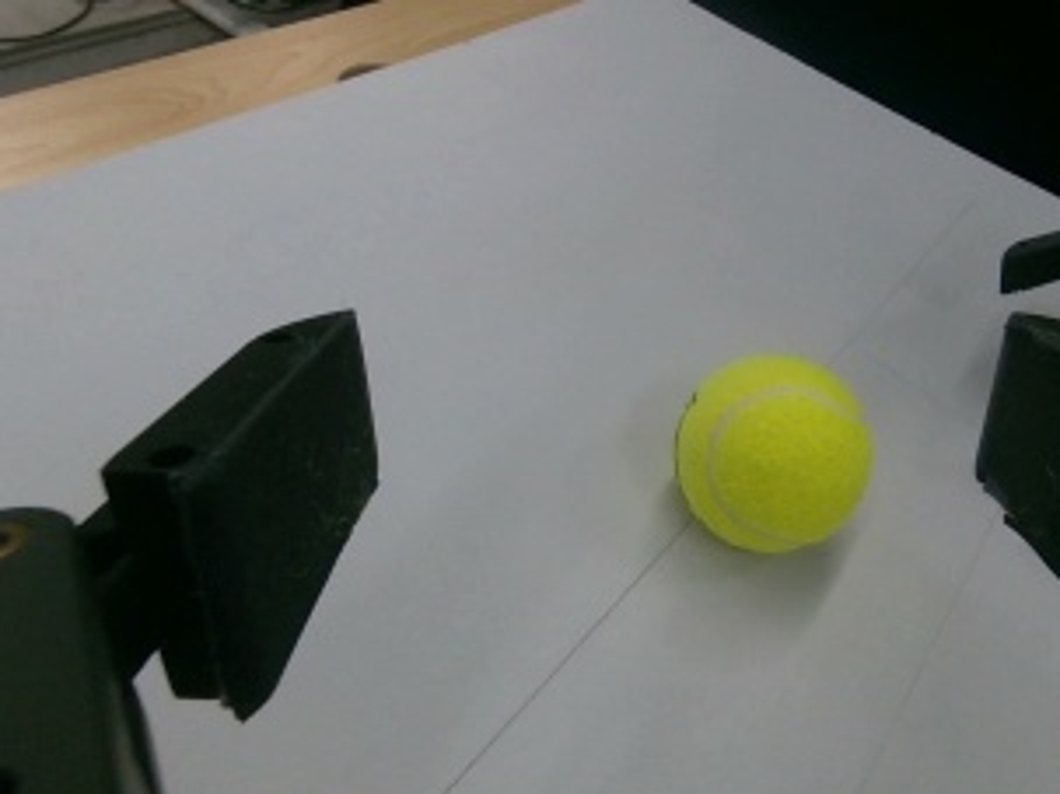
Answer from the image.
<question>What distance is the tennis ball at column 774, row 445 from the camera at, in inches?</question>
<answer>9.0 inches</answer>
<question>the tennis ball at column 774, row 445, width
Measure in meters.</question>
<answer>0.062 meters</answer>
